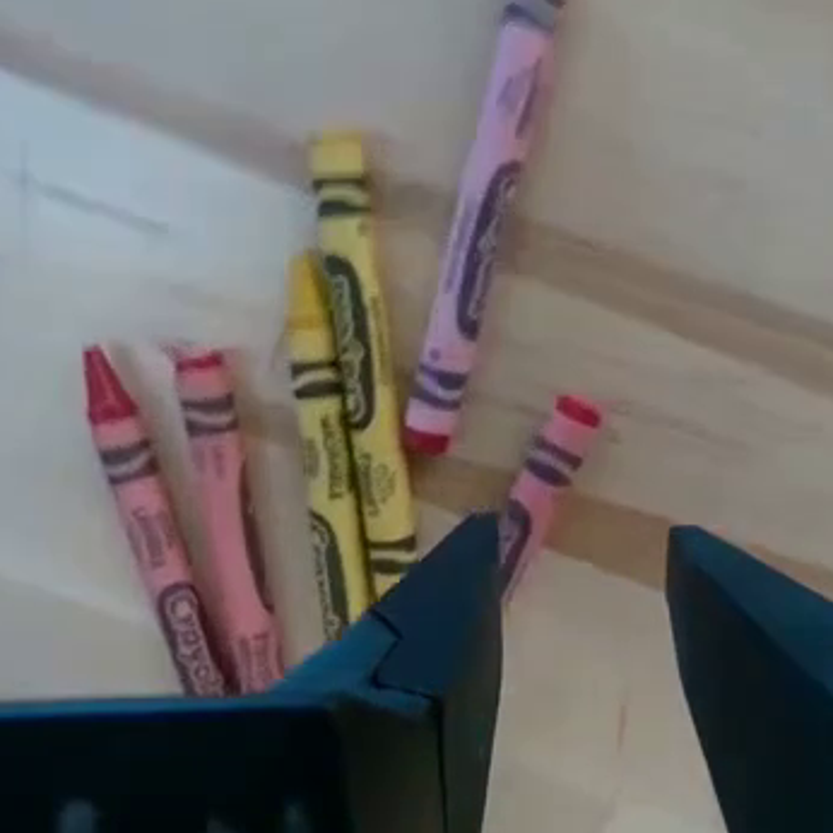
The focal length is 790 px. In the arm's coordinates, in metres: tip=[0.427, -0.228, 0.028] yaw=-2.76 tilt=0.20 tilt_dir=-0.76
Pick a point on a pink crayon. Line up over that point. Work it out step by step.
Pink crayon: pixel (480, 215)
Going straight down, the gripper lands at: (603, 491)
Gap right in the image ≈ -0.021 m
Gap up in the image ≈ 0.048 m
Image right, in the arm's axes = (cos(yaw), sin(yaw)) = (cos(-2.76), sin(-2.76)) = (-0.928, -0.372)
Image up, in the arm's axes = (-sin(yaw), cos(yaw)) = (0.372, -0.928)
Move = gap right × image right + gap up × image up = -0.021 × (-0.928, -0.372) + 0.048 × (0.372, -0.928) = (0.037, -0.037) m
New position = tip + move = (0.427, -0.228) + (0.037, -0.037) = (0.464, -0.265) m
Distance to move = √(0.037² + (-0.037)²) = 0.052 m
Lined up before moving (within 0.02 m)? 0.052 ≥ 0.02, so no
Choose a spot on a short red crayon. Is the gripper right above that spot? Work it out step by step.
Short red crayon: pixel (540, 480)
Going straight down, the gripper lands at: (603, 491)
Gap right in the image ≈ -0.012 m
Gap up in the image ≈ 0.004 m
Image right, in the arm's axes = (cos(yaw), sin(yaw)) = (cos(-2.76), sin(-2.76)) = (-0.928, -0.372)
Image up, in the arm's axes = (-sin(yaw), cos(yaw)) = (0.372, -0.928)
Move = gap right × image right + gap up × image up = -0.012 × (-0.928, -0.372) + 0.004 × (0.372, -0.928) = (0.013, 0.001) m
New position = tip + move = (0.427, -0.228) + (0.013, 0.001) = (0.440, -0.227) m
Distance to move = √(0.013² + 0.001²) = 0.013 m
Lined up (within 0.02 m)? 0.013 < 0.02, so yes
